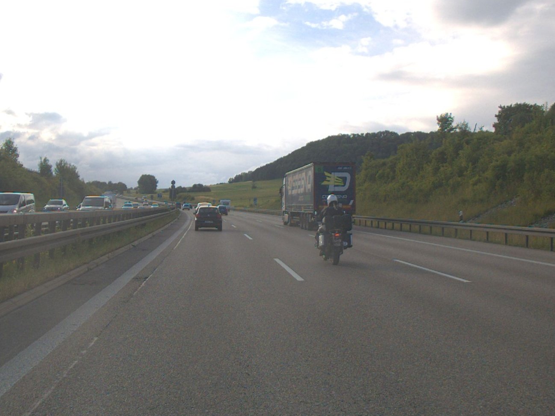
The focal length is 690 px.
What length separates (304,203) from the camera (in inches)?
1804

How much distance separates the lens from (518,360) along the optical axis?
713 cm

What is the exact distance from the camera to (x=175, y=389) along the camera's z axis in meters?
5.69

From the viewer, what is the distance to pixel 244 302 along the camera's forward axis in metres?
11.0

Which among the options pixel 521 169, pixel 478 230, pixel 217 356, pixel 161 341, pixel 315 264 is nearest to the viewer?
pixel 217 356

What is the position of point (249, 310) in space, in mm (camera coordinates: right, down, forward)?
(-425, 1439, 10238)

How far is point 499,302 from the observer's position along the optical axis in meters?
11.3

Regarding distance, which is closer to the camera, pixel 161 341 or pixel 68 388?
pixel 68 388

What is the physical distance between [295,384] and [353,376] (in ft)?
1.96

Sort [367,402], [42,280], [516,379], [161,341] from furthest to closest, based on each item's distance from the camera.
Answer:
1. [42,280]
2. [161,341]
3. [516,379]
4. [367,402]

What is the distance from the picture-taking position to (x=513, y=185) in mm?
47440

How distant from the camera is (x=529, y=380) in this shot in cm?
629

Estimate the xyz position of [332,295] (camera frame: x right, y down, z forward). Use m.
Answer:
(0.94, 1.45, 12.19)

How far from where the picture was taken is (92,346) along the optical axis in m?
7.33

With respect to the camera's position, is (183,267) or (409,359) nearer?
(409,359)

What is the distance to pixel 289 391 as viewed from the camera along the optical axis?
5.75m

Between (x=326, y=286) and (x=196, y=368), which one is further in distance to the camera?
(x=326, y=286)

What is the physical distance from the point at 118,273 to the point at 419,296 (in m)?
6.69

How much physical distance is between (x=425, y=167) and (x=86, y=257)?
68063 millimetres

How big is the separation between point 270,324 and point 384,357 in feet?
7.40

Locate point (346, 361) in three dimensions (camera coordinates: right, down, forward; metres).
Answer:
(0.67, 1.44, 6.86)

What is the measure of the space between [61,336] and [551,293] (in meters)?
8.70

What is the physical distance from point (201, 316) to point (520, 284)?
736cm
